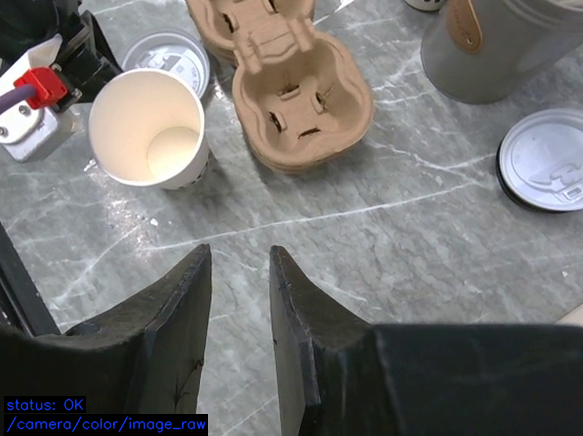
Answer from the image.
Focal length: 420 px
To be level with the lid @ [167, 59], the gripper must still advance thirty centimetres.
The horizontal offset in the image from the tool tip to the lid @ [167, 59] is nine centimetres left.
